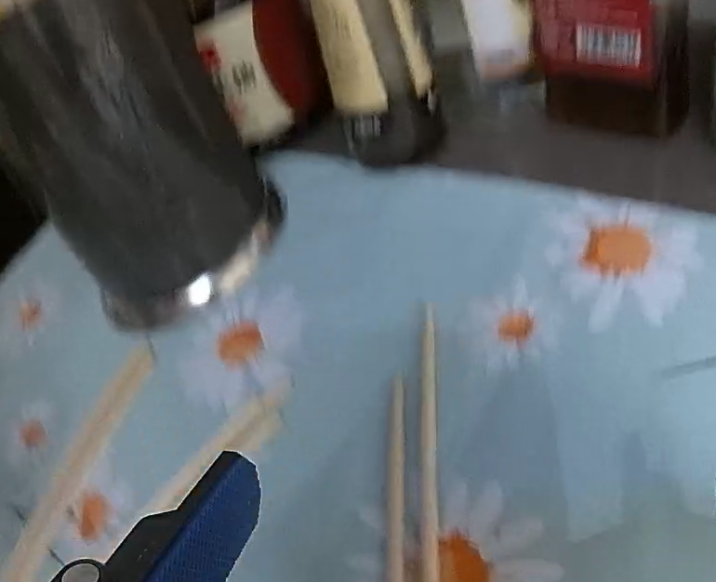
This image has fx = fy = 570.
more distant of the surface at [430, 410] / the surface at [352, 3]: surface at [352, 3]
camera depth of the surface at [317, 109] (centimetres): 34
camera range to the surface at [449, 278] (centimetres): 23
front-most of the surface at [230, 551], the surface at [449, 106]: surface at [230, 551]
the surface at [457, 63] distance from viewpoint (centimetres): 27
